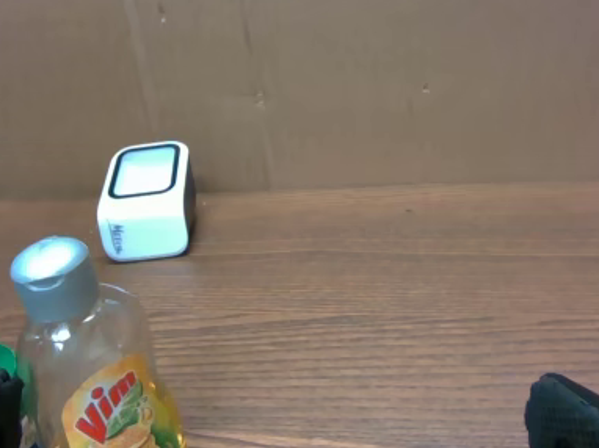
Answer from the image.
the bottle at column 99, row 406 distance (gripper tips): 6.3 in.
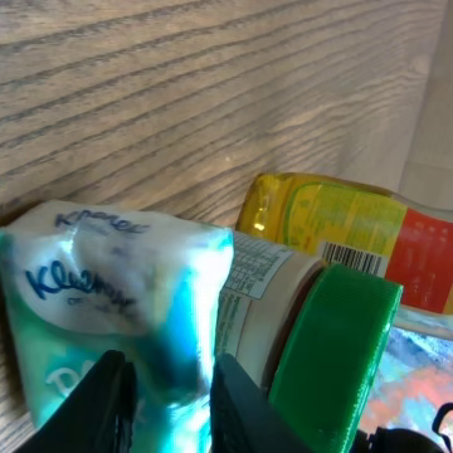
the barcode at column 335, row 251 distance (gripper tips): 5.2 in.
